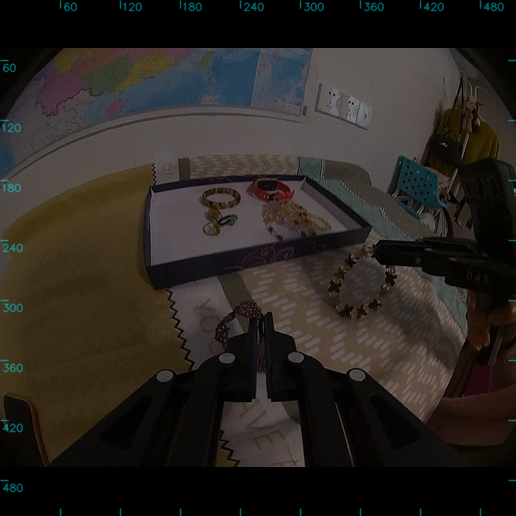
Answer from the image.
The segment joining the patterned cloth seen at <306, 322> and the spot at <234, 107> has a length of 16.2 inches.
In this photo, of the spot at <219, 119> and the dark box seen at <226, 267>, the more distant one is the spot at <219, 119>.
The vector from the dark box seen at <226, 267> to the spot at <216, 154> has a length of 11.9 inches.
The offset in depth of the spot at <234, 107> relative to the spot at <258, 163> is -3.9 inches.
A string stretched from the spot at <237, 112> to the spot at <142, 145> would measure 8.0 inches.
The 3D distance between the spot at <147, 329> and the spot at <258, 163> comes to 15.6 inches.
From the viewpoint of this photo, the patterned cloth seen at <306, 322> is 6.7 inches away.
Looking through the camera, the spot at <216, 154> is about 14.2 inches away.
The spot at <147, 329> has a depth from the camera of 5.6 inches.
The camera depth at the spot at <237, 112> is 12.2 inches.
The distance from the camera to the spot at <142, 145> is 10.7 inches.
